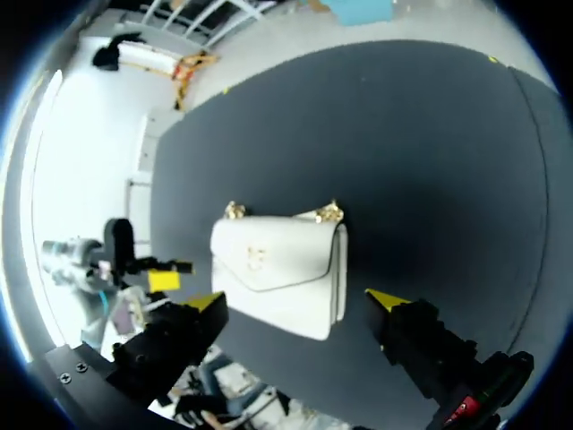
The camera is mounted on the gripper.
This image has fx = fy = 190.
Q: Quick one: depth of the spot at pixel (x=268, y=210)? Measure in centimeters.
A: Maybe 29.6cm.
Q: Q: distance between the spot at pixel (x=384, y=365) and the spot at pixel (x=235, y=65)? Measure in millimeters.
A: Roughly 2513mm in a straight line.
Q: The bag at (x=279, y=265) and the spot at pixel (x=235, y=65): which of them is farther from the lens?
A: The spot at pixel (x=235, y=65) is farther.
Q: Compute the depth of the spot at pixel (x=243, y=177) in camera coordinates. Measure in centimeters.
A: The spot at pixel (x=243, y=177) sits about 32.9cm away.
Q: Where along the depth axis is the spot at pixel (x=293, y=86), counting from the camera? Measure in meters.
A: 0.265m from the camera.
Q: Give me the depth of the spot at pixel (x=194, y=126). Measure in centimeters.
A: Depth: 45.1cm.
